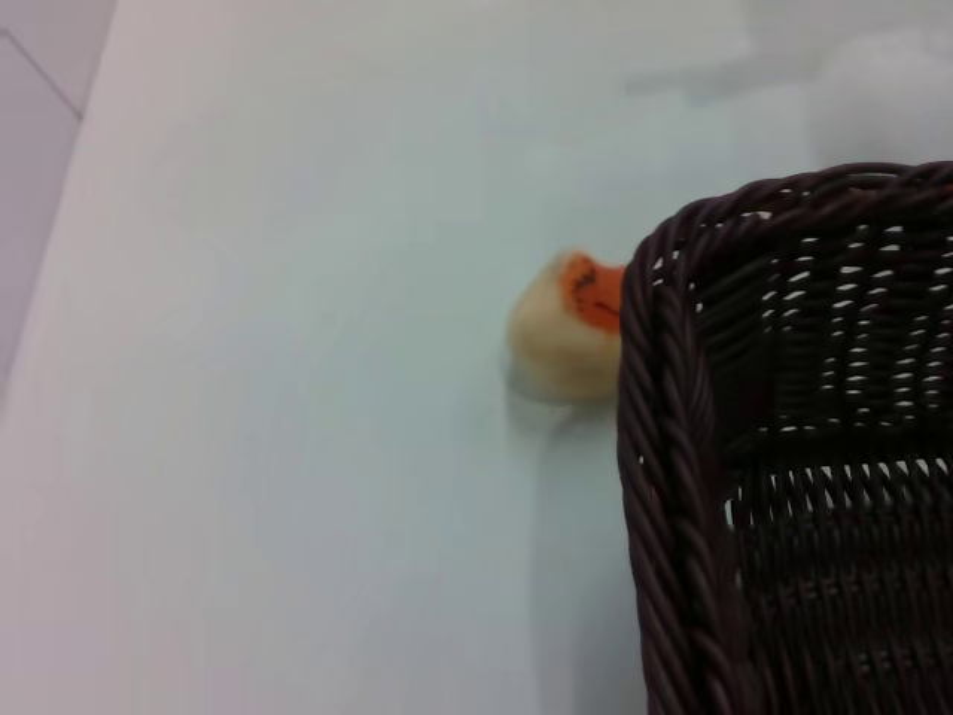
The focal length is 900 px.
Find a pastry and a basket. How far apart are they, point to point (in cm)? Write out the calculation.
Pastry: at (559, 335), depth: about 36.4 cm
Basket: at (789, 447), depth: about 34.1 cm
Difference in the image plane: about 9.4 cm
Depth difference = 36.4 - 34.1 = 2.3 cm
Distance = sqrt(difference in the image plane^2 + depth difference^2) = sqrt(9.4^2 + 2.3^2) = 9.7 cm
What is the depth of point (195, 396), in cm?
43.9
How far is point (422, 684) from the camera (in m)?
0.345
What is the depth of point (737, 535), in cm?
33.2
